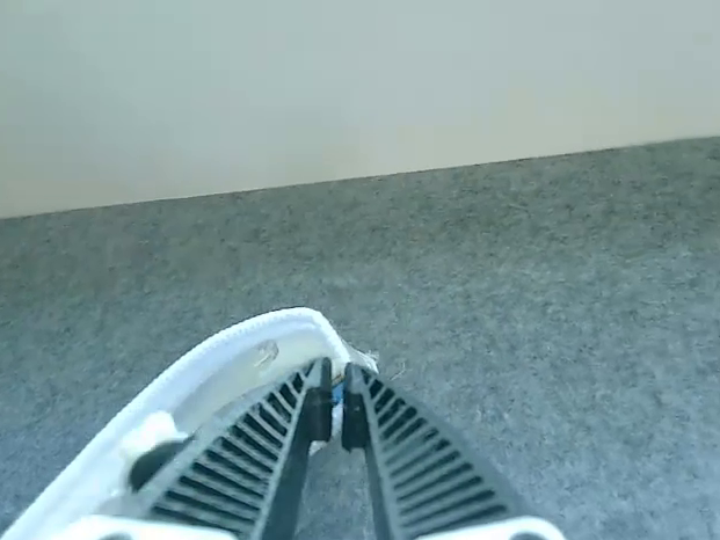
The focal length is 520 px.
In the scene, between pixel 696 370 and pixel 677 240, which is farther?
pixel 677 240

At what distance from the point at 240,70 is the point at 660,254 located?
33.4cm

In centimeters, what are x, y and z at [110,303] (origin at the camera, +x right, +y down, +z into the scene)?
(-20.9, 2.8, 44.5)

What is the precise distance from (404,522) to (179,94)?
0.434 m

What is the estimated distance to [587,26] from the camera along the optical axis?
355 millimetres

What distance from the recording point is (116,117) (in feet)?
1.532

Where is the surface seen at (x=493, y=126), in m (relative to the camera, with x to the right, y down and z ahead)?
(0.107, -0.115, 0.417)

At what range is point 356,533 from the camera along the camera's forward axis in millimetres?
273

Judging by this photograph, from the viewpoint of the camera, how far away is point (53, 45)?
1.379 ft

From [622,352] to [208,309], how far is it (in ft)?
0.959

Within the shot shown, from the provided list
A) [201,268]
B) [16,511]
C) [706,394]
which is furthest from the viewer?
[201,268]

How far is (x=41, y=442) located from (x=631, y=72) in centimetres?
49.2

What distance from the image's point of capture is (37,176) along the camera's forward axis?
1.755ft

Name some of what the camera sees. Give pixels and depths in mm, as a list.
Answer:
- pale wall (337,77): 409 mm

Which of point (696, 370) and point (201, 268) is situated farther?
point (201, 268)

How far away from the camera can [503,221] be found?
39.1 cm

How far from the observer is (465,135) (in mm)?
426

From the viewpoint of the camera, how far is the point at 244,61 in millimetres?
410
